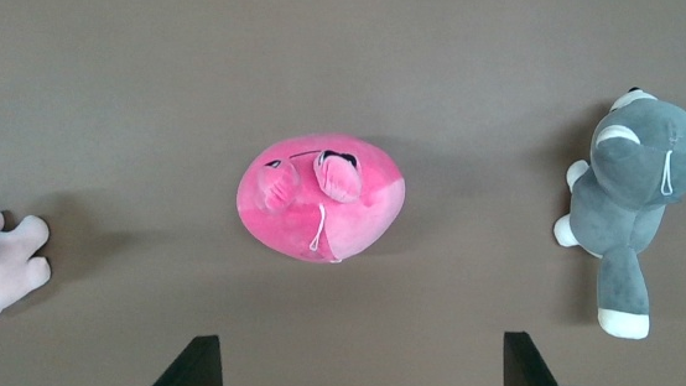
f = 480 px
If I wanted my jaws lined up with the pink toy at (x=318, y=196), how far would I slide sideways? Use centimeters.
The off-center distance of the pink toy at (x=318, y=196) from the gripper centerline is 6.0cm left.
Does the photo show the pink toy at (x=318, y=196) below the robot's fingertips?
No.
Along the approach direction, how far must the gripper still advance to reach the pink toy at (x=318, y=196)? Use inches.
Along the gripper's pointing direction, the pink toy at (x=318, y=196) lies ahead of the fingertips by 12.0in.
